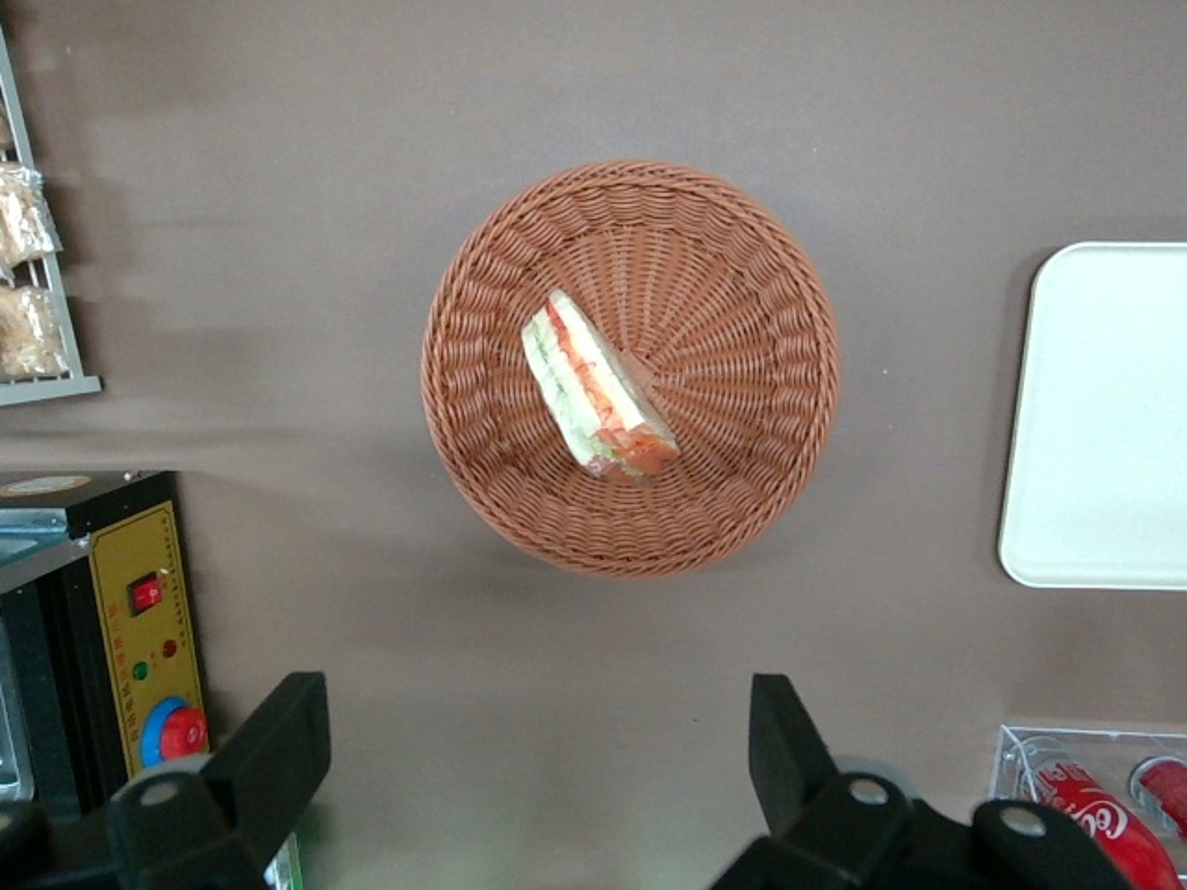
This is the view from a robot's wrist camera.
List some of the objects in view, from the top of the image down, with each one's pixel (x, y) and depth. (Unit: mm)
- gray metal rack: [45, 273], 547 mm
- round wicker basket: [724, 319], 534 mm
- packaged bread: [30, 332], 538 mm
- wrapped sandwich: [603, 418], 442 mm
- white rectangular tray: [1097, 484], 558 mm
- black and yellow machine: [102, 679], 500 mm
- clear plastic bin: [1110, 757], 598 mm
- red soda can: [1058, 779], 553 mm

